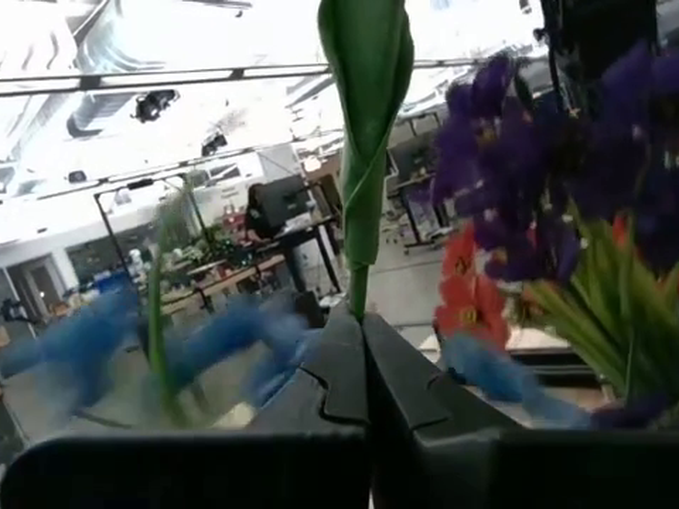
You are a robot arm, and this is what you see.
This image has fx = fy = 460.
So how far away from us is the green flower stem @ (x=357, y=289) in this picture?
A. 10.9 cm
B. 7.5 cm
A
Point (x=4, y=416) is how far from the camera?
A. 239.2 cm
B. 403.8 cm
A
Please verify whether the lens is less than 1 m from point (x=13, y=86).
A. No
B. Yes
A
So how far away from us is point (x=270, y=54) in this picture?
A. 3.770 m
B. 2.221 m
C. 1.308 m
A
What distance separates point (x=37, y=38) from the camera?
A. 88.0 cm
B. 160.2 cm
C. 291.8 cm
C
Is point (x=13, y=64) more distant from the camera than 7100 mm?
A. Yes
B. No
B
